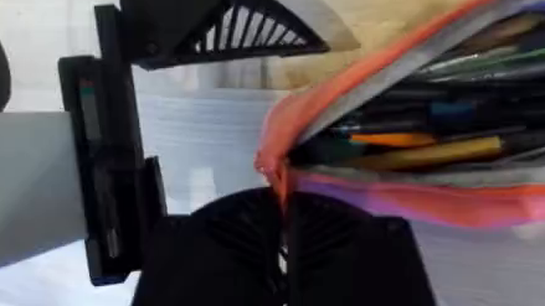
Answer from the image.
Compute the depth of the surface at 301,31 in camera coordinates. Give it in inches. It's about 9.3 in away.
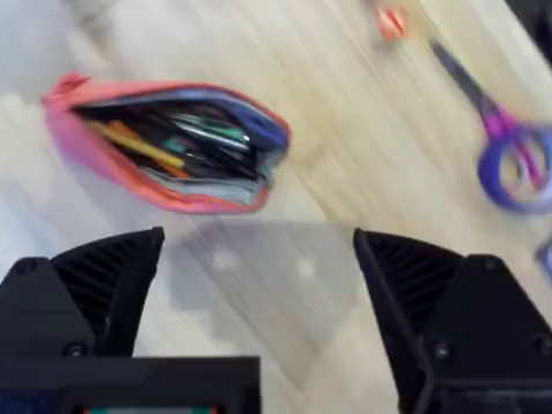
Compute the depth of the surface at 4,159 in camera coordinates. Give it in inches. It's about 15.8 in away.
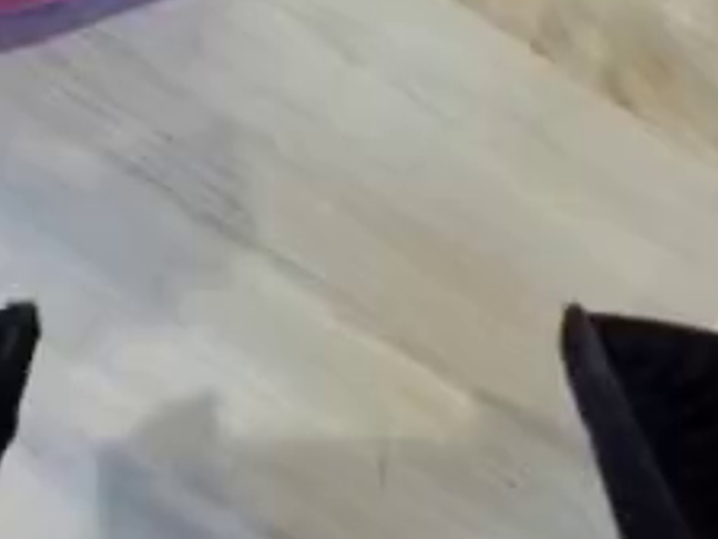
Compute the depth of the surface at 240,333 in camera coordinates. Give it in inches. It's about 18.2 in away.
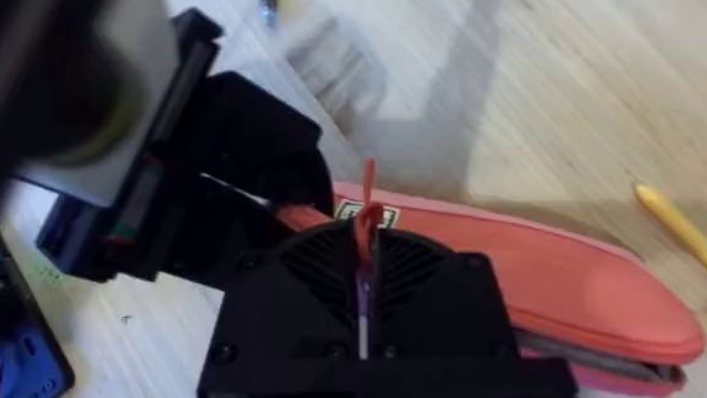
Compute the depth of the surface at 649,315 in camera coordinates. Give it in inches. It's about 7.6 in away.
